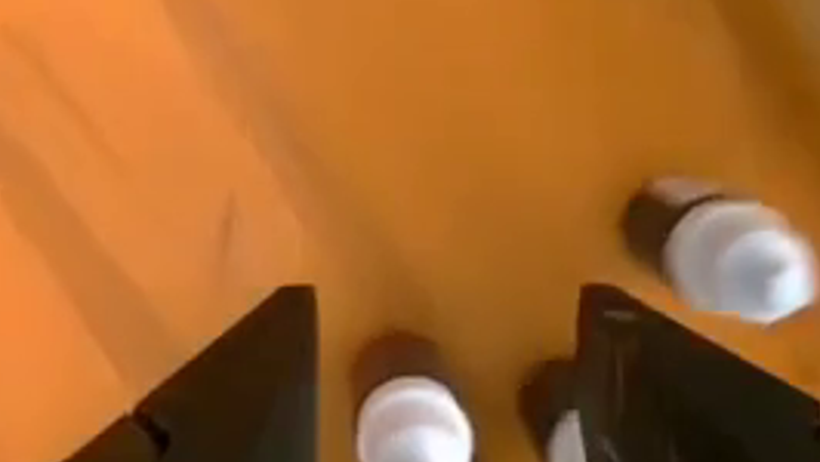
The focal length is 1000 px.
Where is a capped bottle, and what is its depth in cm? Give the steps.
Pixel: (414, 438)
Edge pixels: (356, 425), (470, 425)
Size in the image = 470 - 356 = 114 px
Real size ≈ 1.8 cm
Distance from the camera = focal length · real size / size in the image = 1000 · 1.8 / 114 = 15.8 cm
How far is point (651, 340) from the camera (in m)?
0.09
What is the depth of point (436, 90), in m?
0.18
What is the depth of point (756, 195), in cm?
18.6
